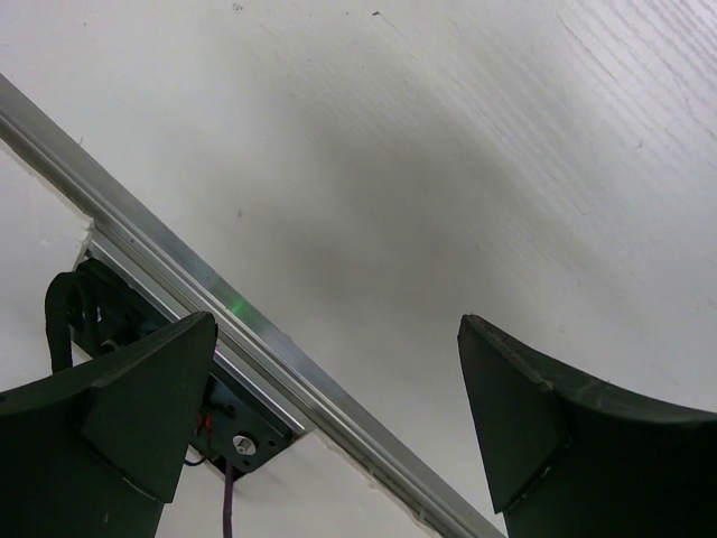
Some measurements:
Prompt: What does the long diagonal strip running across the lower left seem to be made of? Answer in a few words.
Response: Silvery metal, perhaps aluminium

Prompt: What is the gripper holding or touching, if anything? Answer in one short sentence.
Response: The gripper isn't holding anything between its fingers.

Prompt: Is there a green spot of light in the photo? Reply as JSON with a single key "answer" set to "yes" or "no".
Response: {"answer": "yes"}

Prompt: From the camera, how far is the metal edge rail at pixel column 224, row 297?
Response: roughly 29.1 cm

